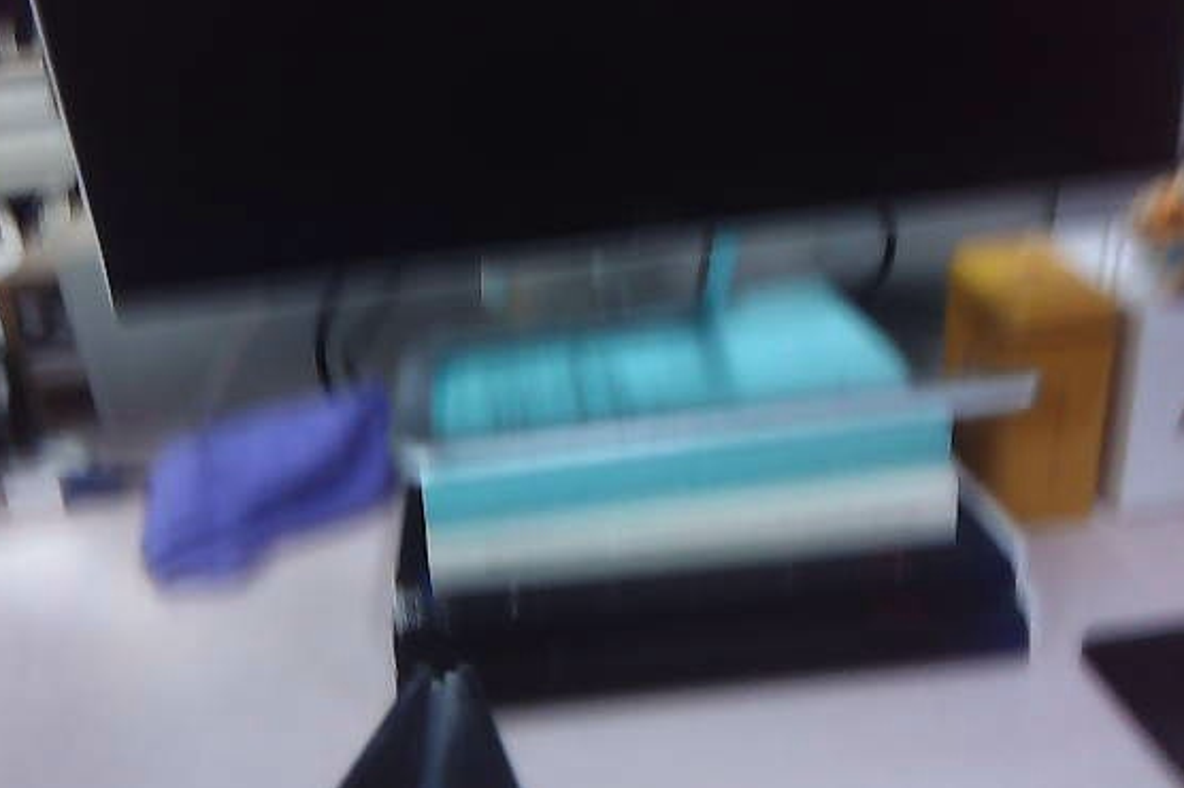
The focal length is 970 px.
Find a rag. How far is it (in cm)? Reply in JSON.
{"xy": [260, 478], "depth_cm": 58.7}
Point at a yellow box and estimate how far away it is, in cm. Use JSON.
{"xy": [1031, 373], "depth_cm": 47.6}
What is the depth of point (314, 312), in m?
0.656
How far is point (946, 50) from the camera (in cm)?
45.5
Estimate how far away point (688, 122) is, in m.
0.457
